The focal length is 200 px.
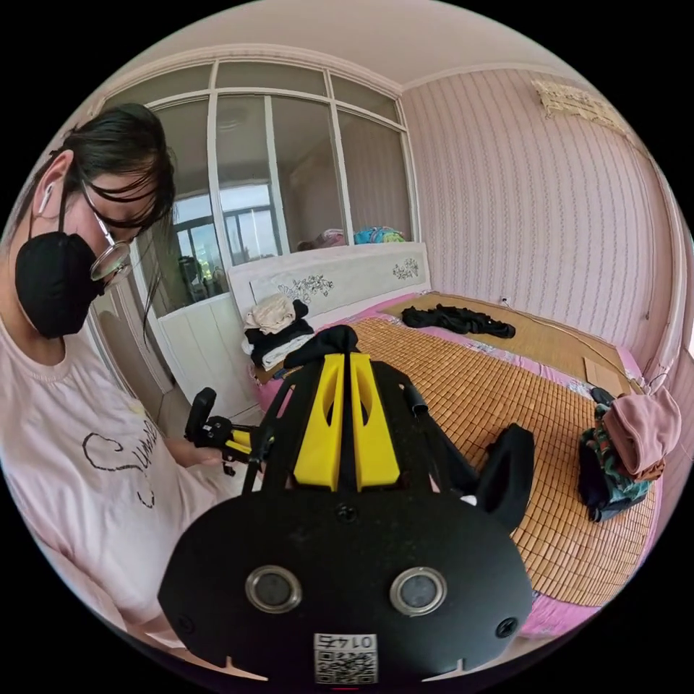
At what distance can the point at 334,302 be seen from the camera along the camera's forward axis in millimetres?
1578

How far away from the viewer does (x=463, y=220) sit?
5.315 feet

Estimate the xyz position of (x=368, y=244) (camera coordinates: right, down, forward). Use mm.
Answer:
(192, -956, 1633)

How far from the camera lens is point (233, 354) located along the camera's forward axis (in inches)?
56.20

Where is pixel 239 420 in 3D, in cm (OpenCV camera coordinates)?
(-95.9, 59.7, 162.4)

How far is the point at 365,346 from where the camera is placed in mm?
1230

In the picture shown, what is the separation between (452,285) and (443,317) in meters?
1.05

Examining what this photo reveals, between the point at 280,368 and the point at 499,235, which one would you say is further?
the point at 499,235

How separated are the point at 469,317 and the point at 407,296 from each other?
869 millimetres

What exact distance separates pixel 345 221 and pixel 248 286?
3.211 feet

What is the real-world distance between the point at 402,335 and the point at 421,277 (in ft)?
4.05

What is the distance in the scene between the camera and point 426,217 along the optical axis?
6.324 ft

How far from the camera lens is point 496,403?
0.69m

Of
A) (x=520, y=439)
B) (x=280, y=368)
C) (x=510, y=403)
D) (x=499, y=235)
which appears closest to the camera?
(x=520, y=439)

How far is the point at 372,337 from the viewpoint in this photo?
133.8 cm

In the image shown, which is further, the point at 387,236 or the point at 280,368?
the point at 387,236

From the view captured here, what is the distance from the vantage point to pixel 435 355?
105.3cm

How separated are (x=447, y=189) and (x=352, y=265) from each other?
140.9cm

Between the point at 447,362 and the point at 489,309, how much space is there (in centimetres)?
111.0

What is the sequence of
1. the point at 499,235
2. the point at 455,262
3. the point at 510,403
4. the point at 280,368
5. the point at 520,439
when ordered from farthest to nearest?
the point at 455,262, the point at 499,235, the point at 280,368, the point at 510,403, the point at 520,439

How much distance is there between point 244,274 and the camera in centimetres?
115.9

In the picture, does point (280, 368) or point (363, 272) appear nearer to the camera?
point (280, 368)

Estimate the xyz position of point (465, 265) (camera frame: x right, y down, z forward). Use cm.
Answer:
(128.1, -94.8, 185.8)
